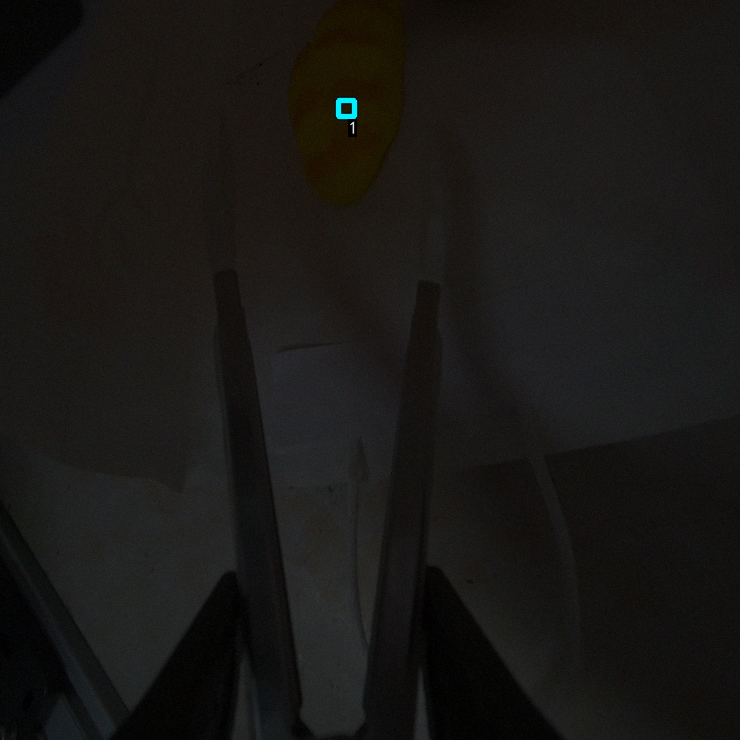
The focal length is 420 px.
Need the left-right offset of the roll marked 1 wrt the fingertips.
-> Right: 1.2 cm.
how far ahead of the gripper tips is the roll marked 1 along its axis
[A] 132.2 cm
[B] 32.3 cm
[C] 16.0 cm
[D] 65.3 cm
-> [C] 16.0 cm
